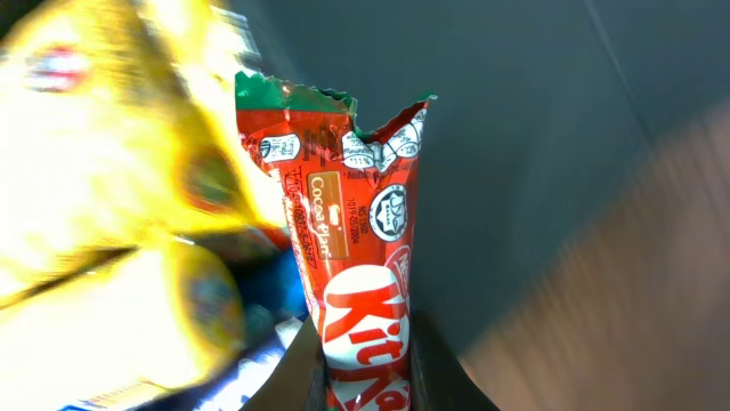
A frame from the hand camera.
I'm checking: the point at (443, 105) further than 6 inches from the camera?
yes
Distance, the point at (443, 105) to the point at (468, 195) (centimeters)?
I get 5.3 centimeters.
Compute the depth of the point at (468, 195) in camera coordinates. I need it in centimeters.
About 21.4 centimeters.
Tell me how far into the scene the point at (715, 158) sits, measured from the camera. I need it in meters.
0.219 meters, roughly.
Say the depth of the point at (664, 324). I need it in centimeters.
I'd estimate 23.0 centimeters.
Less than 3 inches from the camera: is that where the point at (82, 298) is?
no
